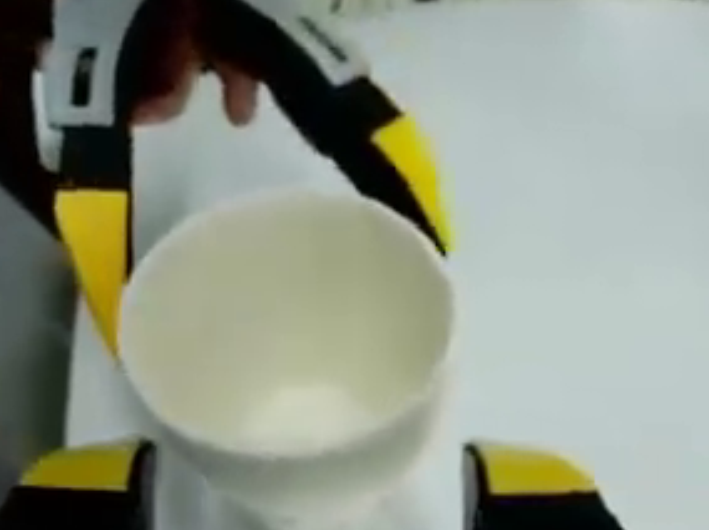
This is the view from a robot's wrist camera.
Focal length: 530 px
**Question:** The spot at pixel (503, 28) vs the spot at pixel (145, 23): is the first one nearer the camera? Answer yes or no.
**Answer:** no

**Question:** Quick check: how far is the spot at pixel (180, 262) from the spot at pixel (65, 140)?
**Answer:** 62 millimetres

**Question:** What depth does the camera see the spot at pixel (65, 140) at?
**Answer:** 141 millimetres

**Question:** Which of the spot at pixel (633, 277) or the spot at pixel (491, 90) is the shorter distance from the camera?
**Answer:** the spot at pixel (633, 277)

